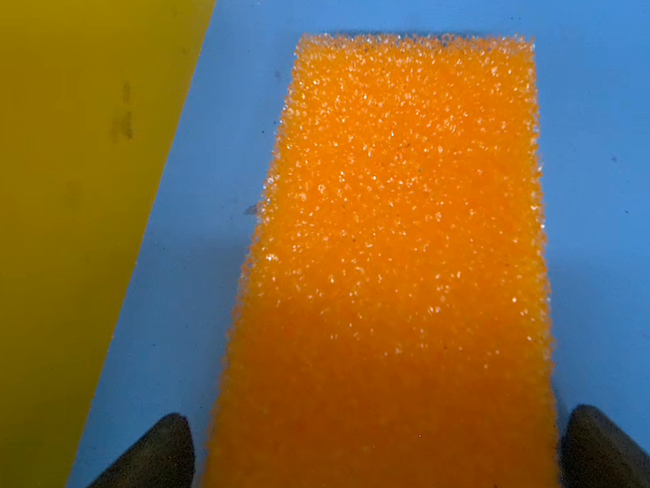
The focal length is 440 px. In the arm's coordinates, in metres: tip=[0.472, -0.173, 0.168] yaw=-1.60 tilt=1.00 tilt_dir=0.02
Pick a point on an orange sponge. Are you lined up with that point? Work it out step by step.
Orange sponge: at (396, 259)
Spot straight below the gripper: (378, 441)
Offset right in the picture ≈ 0.005 m
Offset up in the picture ≈ 0.034 m
Picture right, in the arm's axes = (cos(yaw), sin(yaw)) = (cos(-1.60), sin(-1.60)) = (-0.029, -1.000)
Picture up, in the arm's axes = (-sin(yaw), cos(yaw)) = (1.000, -0.029)
Move = offset right × picture right + offset up × picture up = 0.005 × (-0.029, -1.000) + 0.034 × (1.000, -0.029) = (0.034, -0.006) m
New position = tip + move = (0.472, -0.173) + (0.034, -0.006) = (0.506, -0.179) m
Distance to move = √(0.034² + (-0.006)²) = 0.035 m
Lined up (within 0.02 m)? 0.035 ≥ 0.02, so no
